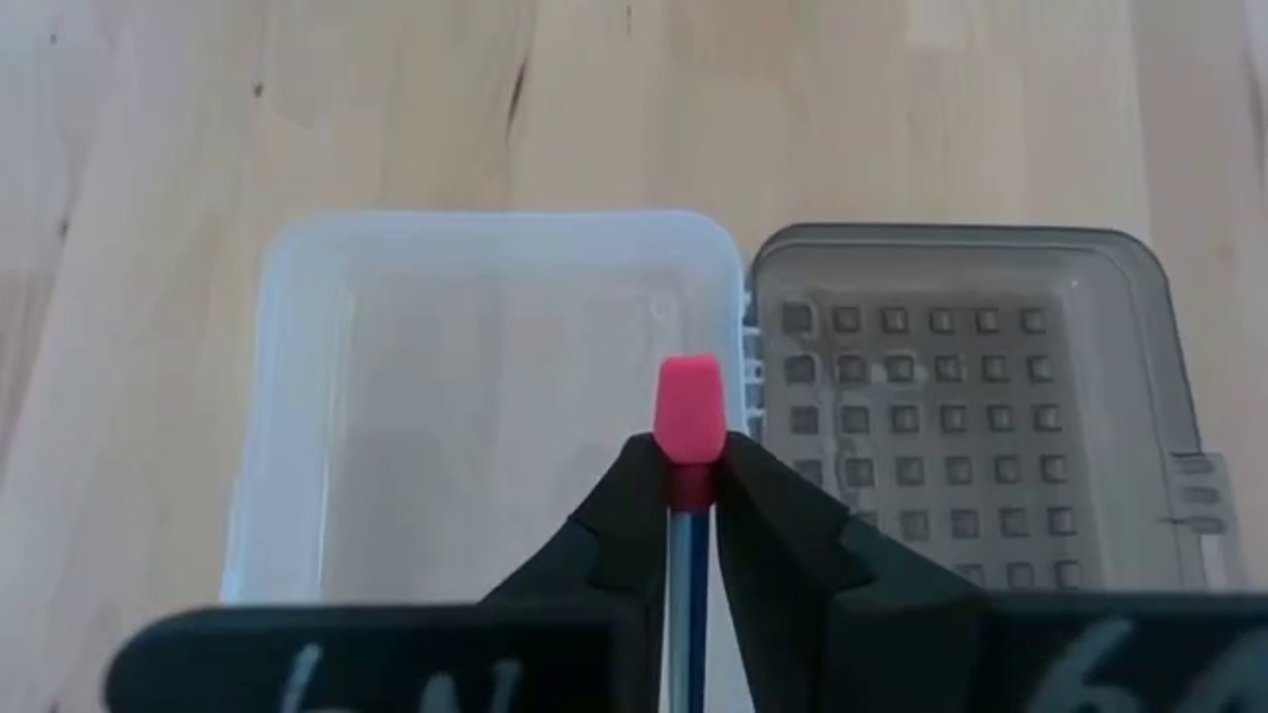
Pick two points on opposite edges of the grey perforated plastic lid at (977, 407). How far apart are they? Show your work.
Physical size ≈ 13.3 cm
Edge pixels: (749, 407), (1191, 407)
Size in the image = 1191 - 749 = 442 px
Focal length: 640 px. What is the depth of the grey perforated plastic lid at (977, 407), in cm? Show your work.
Distance = focal length × physical size / size in the image = 640 × 13.3 / 442 = 19.3 cm
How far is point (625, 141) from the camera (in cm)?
22.4
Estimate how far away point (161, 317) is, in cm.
20.0
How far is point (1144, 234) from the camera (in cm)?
23.5
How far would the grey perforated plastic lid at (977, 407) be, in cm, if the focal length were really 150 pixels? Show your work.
Distance = focal length × physical size / size in the image = 150 × 13.3 / 442 = 4.5 cm
